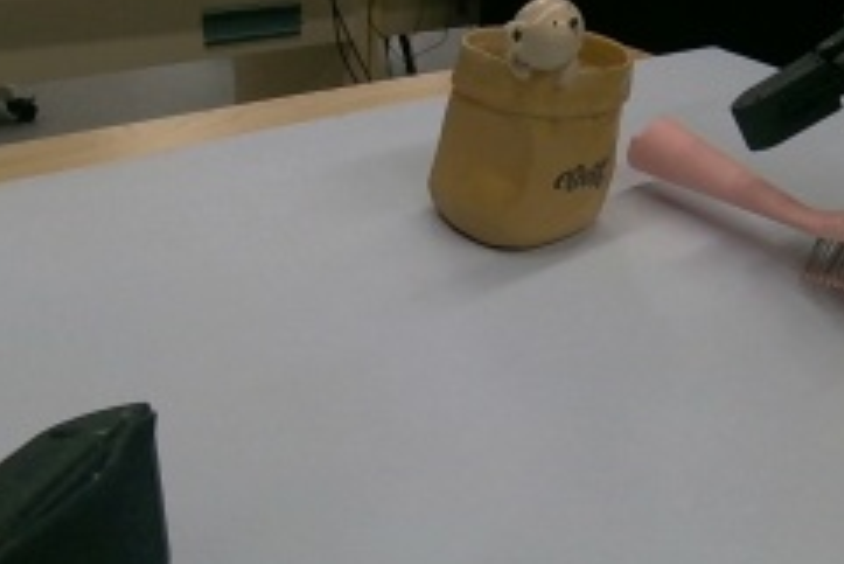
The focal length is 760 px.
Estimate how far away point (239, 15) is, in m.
1.448
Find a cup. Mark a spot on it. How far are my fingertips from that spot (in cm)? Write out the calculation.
Where the fingertips would meet: pixel (506, 435), depth ~ 11.4 cm
Cup: pixel (523, 141), depth ~ 30.7 cm
Ahead = object depth - fingertip depth = 30.7 - 11.4 = 19.3 cm
Right of the fingertips ~ 2.3 cm
Down from the fingertips ~ -10.6 cm
Total distance = sqrt(ahead**2 + right**2 + down**2) = sqrt(19.3**2 + 2.3**2 + (-10.6)**2) = 22.1 cm
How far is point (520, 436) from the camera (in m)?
0.243
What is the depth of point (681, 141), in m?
0.376
